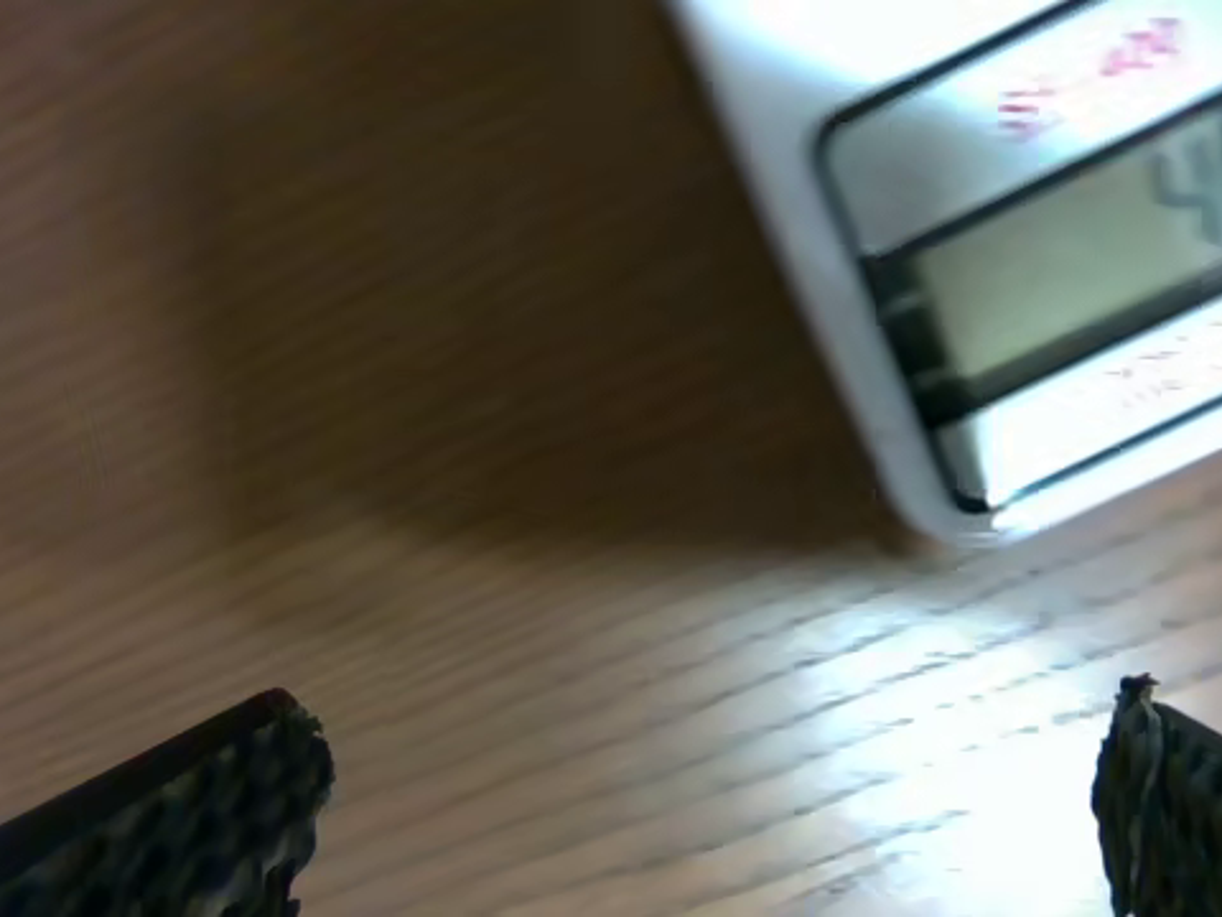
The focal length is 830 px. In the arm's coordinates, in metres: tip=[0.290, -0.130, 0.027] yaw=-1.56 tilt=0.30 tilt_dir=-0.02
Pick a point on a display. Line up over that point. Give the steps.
Display: pixel (1121, 243)
Spot straight below the gripper: (705, 629)
Gap right in the picture ≈ 0.052 m
Gap up in the picture ≈ 0.059 m
Picture right, in the arm's axes = (cos(yaw), sin(yaw)) = (cos(-1.56), sin(-1.56)) = (0.011, -1.000)
Picture up, in the arm's axes = (-sin(yaw), cos(yaw)) = (1.000, 0.011)
Move = gap right × picture right + gap up × picture up = 0.052 × (0.011, -1.000) + 0.059 × (1.000, 0.011) = (0.060, -0.051) m
Target = tip + move = (0.290, -0.130) + (0.060, -0.051) = (0.350, -0.181) m
Length of the move = √(0.060² + (-0.051)²) = 0.079 m
Lined up already (within 0.02 m)? 0.079 ≥ 0.02, so no
